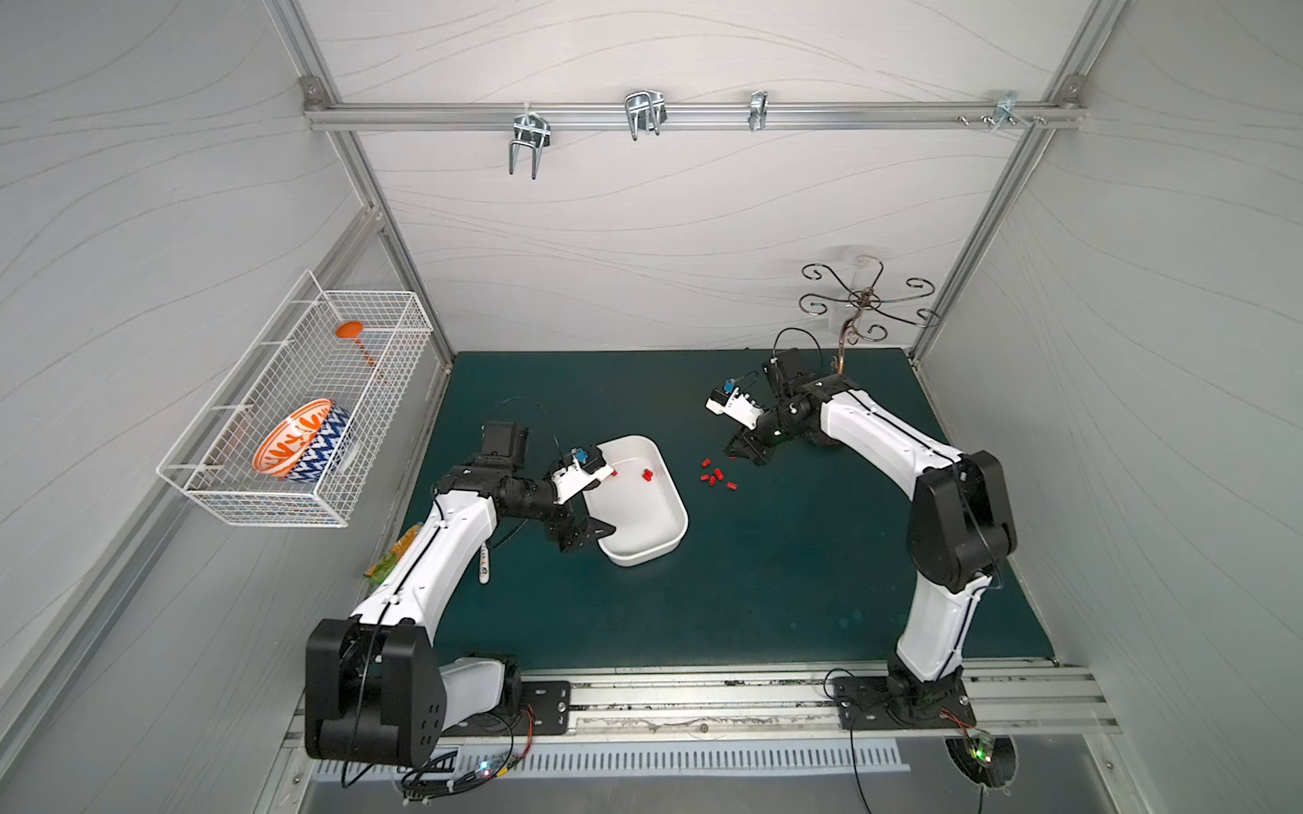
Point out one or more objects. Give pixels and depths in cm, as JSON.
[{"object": "blue white patterned bowl", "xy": [326, 452], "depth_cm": 59.6}, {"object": "copper wire jewelry stand", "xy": [865, 304], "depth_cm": 88.0}, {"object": "orange ball on stick", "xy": [349, 330], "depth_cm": 79.9}, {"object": "white wire basket", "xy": [294, 435], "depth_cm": 66.3}, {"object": "aluminium cross rail", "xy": [319, 114], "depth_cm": 77.9}, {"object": "orange white patterned bowl", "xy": [302, 448], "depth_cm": 58.2}]
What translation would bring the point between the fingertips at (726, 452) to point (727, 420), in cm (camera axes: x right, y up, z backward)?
-0.7, 6.2, 7.7
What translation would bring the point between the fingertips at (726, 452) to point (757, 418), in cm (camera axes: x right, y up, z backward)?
4.3, 6.4, 8.0
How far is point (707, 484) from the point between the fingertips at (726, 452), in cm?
12.3
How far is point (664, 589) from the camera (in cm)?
87.2
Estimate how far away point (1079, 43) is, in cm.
75.6
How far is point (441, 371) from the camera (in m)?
1.257
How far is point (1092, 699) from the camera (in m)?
0.782
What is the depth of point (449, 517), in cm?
53.9
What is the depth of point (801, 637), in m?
0.825
